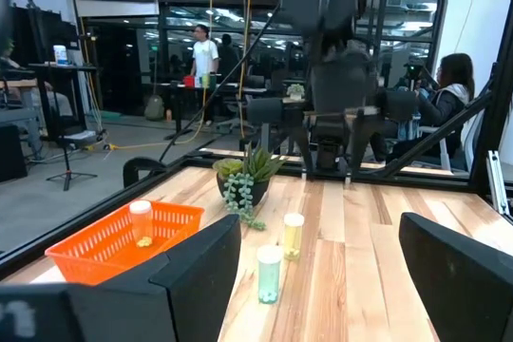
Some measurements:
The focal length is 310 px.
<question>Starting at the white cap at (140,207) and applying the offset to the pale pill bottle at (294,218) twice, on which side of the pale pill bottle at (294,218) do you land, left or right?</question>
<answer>right</answer>
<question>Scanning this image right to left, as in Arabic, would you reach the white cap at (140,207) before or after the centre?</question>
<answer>after</answer>
